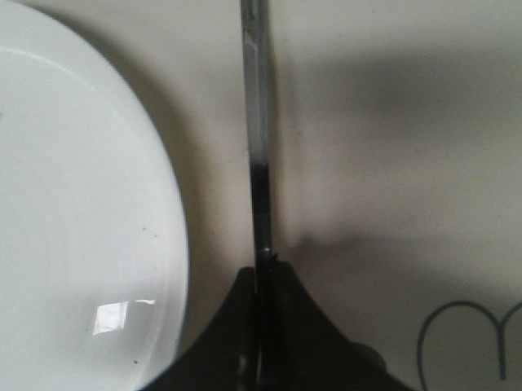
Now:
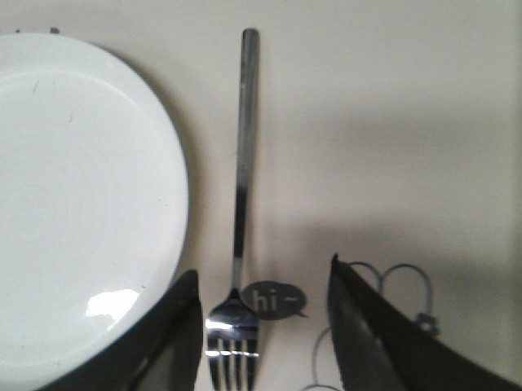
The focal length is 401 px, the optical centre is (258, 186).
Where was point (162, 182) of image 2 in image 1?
[143, 204]
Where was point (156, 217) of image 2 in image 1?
[140, 256]
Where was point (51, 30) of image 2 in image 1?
out of view
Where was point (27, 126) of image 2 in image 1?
out of view
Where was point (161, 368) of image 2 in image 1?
on the gripper
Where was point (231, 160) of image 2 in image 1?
[242, 158]
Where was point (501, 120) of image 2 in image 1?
out of view
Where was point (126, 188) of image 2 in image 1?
[92, 216]
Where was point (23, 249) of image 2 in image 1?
out of view
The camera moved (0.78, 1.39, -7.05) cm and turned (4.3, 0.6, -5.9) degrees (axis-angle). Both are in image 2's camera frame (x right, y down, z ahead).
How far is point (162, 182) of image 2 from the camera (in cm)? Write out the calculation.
Match in image 1: (143, 204)
Lens distortion: small
Corrected for the turn = (143, 204) rotated by (-4.3, -0.6, 5.9) degrees = (135, 222)
Shift in y = 222 - 182 = 40 px
Pixels from centre = 222 - 186 = 36 px
Depth = (focal length * move down - pixels from centre * move ahead) / shift = (401 * 1.39 - 36 * (-7.05)) / 40 = (557.39 - (-253.8)) / 40 = 811.19 / 40 = 20.3 cm
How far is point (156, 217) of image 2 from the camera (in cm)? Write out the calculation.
Match in image 1: (140, 256)
Lens distortion: small
Corrected for the turn = (140, 256) rotated by (-4.3, -0.6, 5.9) degrees = (125, 275)
Shift in y = 275 - 217 = 58 px
Pixels from centre = 275 - 186 = 89 px
Depth = (focal length * move down - pixels from centre * move ahead) / shift = (401 * 1.39 - 89 * (-7.05)) / 58 = (557.39 - (-627.45)) / 58 = 1184.84 / 58 = 20.4 cm
